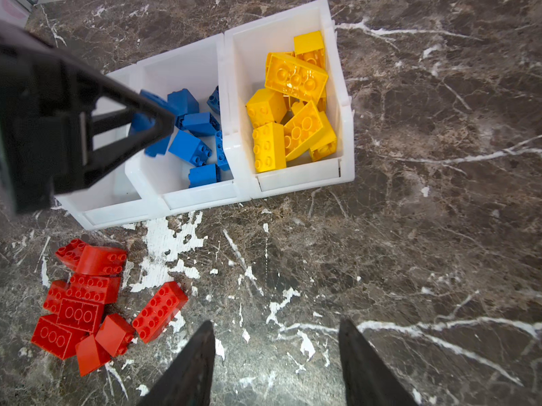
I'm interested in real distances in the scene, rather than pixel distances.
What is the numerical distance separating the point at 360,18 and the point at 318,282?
1.131ft

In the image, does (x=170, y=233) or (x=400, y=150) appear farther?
(x=170, y=233)

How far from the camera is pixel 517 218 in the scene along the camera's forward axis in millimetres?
231

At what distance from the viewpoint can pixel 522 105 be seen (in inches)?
9.90

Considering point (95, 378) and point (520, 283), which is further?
point (95, 378)

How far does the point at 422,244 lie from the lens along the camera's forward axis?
0.25 metres

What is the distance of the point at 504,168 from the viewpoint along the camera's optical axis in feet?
0.80

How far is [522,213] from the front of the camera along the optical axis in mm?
232

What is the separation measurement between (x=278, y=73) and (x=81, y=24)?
503mm

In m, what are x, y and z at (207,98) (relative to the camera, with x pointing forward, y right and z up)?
(0.350, -0.096, 0.149)

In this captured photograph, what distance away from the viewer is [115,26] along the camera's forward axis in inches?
17.64

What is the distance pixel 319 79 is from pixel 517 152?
0.23 metres

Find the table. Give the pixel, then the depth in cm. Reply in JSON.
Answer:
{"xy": [445, 246], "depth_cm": 24.1}

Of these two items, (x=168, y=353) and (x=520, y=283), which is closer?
(x=520, y=283)

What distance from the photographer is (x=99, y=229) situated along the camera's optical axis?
1.045 ft

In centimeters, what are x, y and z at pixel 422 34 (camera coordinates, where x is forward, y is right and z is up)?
(29.6, 20.0, 20.6)

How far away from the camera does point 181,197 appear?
0.915ft

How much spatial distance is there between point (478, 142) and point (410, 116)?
7.7 cm
